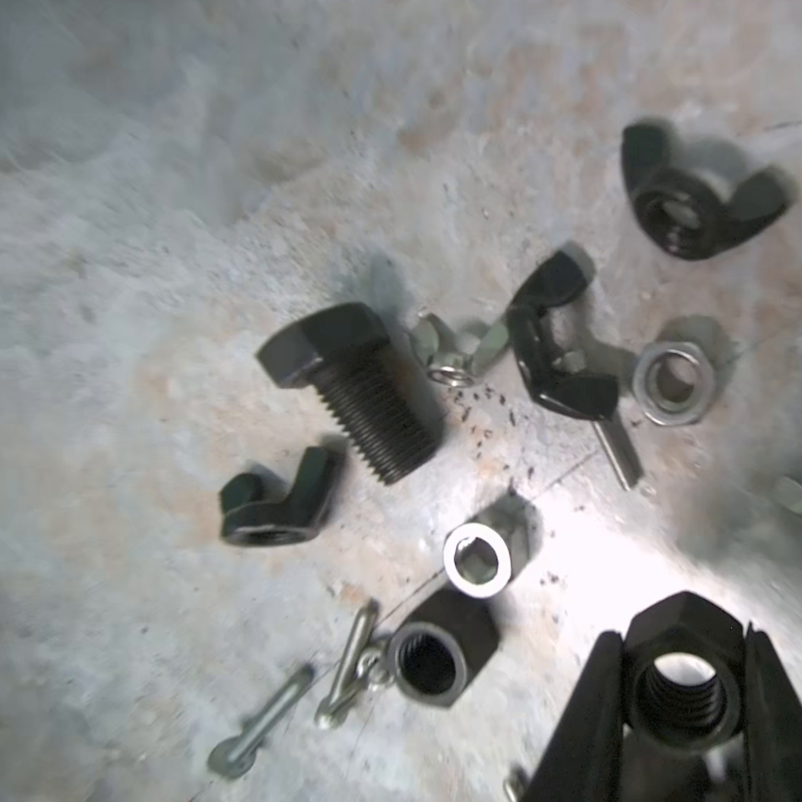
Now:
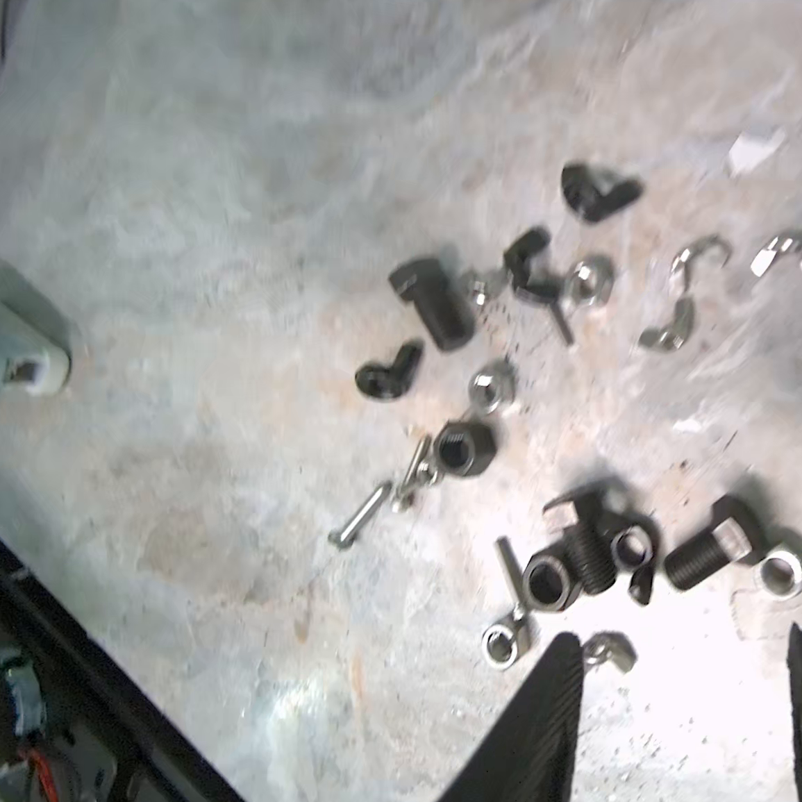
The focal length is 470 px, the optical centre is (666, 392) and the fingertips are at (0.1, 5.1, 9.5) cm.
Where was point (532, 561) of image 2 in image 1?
out of view
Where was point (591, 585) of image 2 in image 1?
out of view
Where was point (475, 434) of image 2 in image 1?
[464, 637]
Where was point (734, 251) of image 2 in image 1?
out of view
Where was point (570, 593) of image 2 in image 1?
out of view
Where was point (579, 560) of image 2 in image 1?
out of view
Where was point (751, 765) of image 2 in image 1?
out of view
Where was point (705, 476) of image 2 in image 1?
out of view
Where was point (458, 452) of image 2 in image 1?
[436, 674]
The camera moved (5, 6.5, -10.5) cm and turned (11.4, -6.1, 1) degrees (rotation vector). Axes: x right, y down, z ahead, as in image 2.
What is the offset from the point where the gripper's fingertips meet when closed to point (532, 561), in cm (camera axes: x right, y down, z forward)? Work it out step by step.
Same point in image 1: out of view, so can't triangulate
Estimated depth ≈ 20.8 cm
Right of the camera ≈ -6.0 cm
Down from the camera ≈ 7.0 cm
From the fingertips = (right, down, depth) − fingertips = (-6.0, 7.0, 20.8) − (0.1, 5.1, 9.5) = (-6.1, 1.9, 11.3) cm
Between the fingers? no
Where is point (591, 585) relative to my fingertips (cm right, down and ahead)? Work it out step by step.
Same point in image 1: out of view, so can't triangulate
Estimated depth ≈ 20.0 cm
Right of the camera ≈ -3.2 cm
Down from the camera ≈ 7.7 cm
From the fingertips = (right, down, depth) − fingertips = (-3.2, 7.7, 20.0) − (0.1, 5.1, 9.5) = (-3.3, 2.6, 10.5) cm
Between the fingers? no
